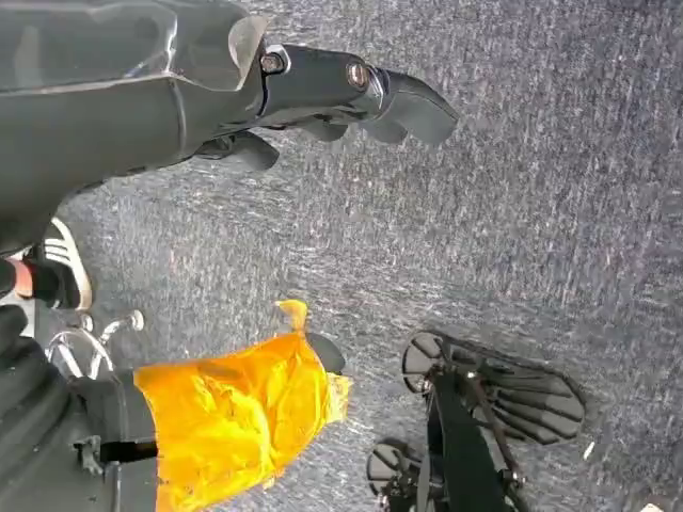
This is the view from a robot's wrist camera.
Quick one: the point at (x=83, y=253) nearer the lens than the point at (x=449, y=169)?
no
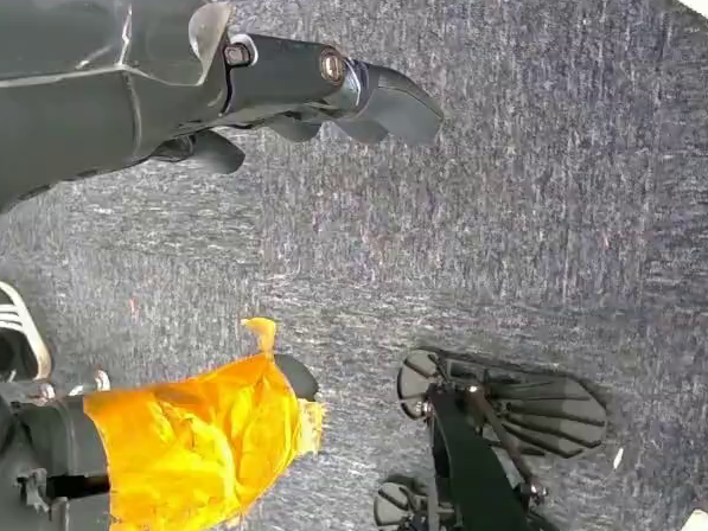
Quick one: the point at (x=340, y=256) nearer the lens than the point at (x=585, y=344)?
no
